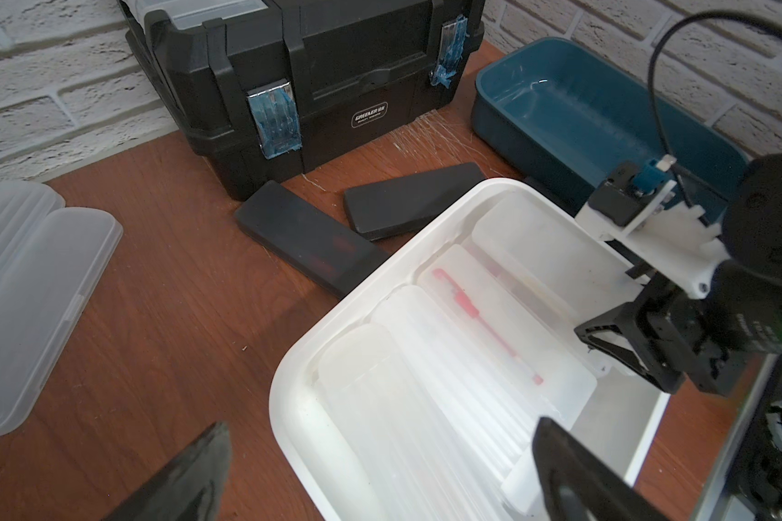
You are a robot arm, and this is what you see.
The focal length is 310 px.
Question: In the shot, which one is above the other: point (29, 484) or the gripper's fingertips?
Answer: The gripper's fingertips.

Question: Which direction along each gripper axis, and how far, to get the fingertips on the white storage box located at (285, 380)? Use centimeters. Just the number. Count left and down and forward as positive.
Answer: 7.8, 10.4, 11.3

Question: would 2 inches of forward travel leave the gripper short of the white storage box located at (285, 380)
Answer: Yes.

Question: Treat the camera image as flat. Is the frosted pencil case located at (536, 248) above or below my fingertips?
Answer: Above.

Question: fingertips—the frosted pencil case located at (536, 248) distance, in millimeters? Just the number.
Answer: 316

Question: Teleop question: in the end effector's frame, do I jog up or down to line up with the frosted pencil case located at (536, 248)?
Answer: down

